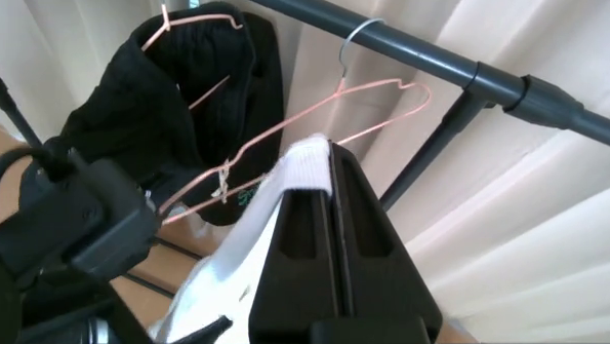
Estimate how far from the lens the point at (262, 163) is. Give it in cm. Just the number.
76.6

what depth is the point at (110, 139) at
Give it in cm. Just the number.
36.0

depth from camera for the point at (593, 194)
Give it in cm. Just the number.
57.5

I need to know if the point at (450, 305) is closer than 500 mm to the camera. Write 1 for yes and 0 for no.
0

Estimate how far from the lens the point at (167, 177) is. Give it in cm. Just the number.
46.3

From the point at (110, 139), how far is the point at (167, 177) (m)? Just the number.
0.114

